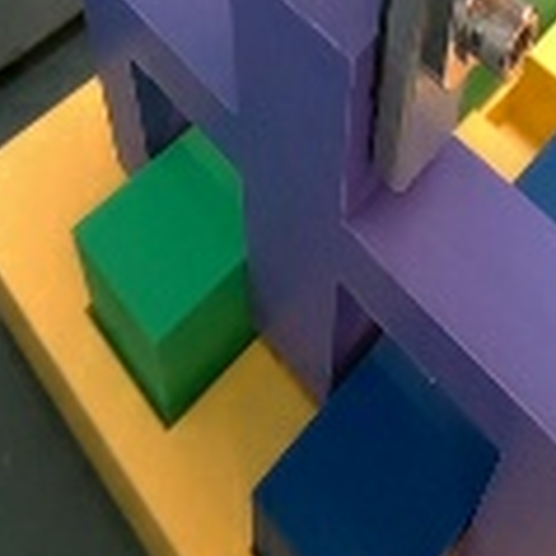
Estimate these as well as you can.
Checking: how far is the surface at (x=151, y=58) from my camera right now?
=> Around 17.7 cm.
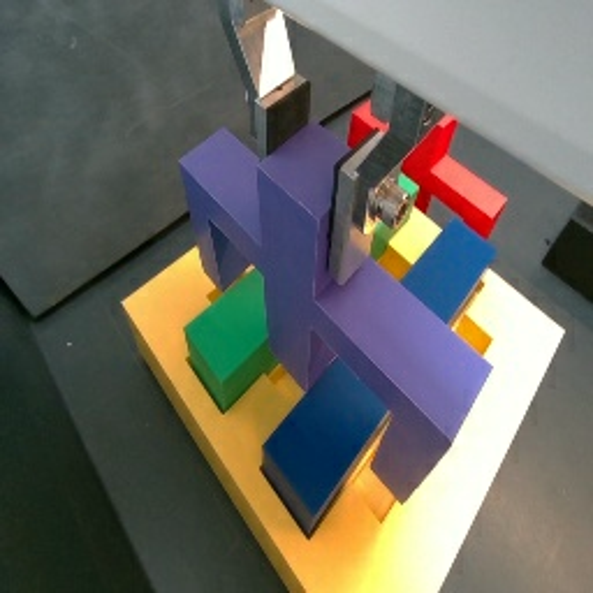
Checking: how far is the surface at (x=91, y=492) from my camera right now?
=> Around 23.0 cm.
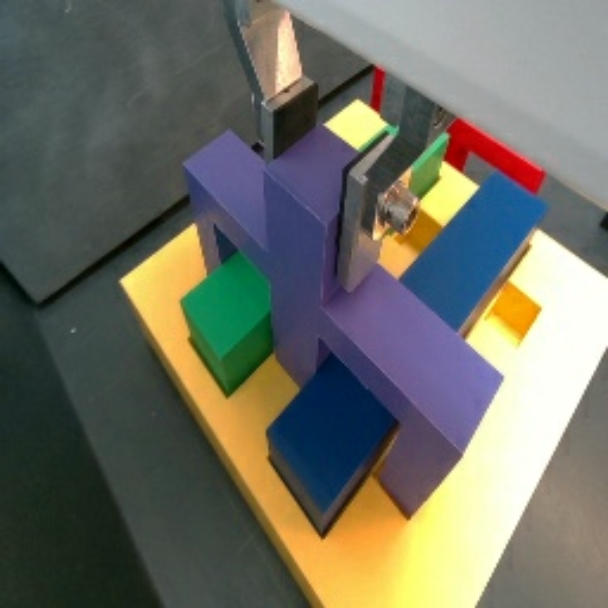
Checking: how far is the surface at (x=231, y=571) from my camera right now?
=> Around 21.0 cm.
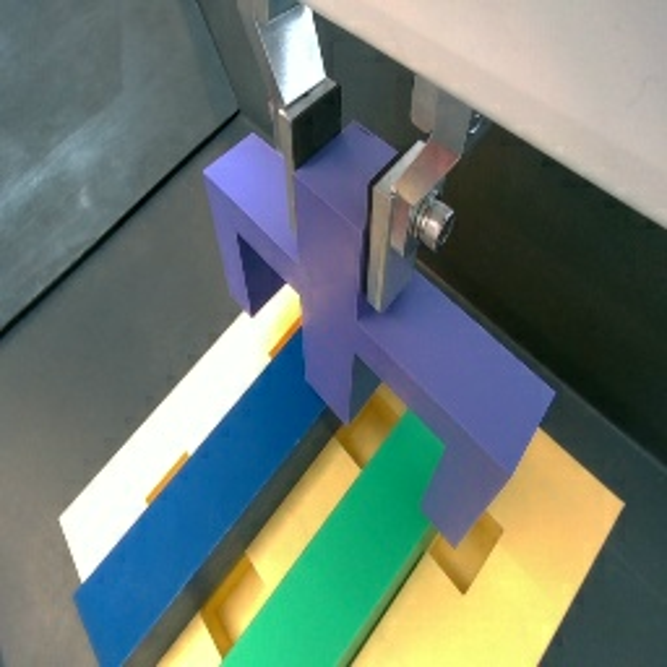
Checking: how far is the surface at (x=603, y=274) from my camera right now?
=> Around 23.7 cm.
